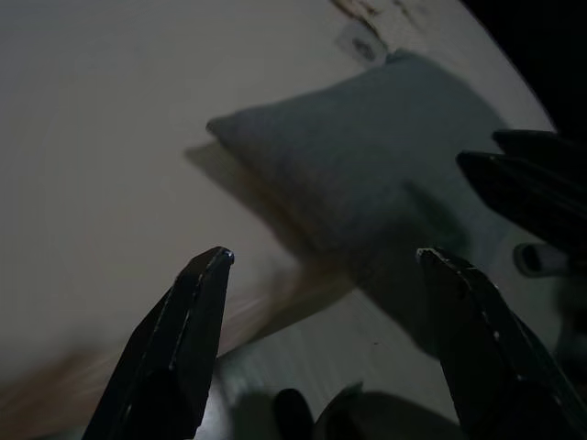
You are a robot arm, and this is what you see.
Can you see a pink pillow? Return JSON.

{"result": false}

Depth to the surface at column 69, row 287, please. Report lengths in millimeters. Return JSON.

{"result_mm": 293}

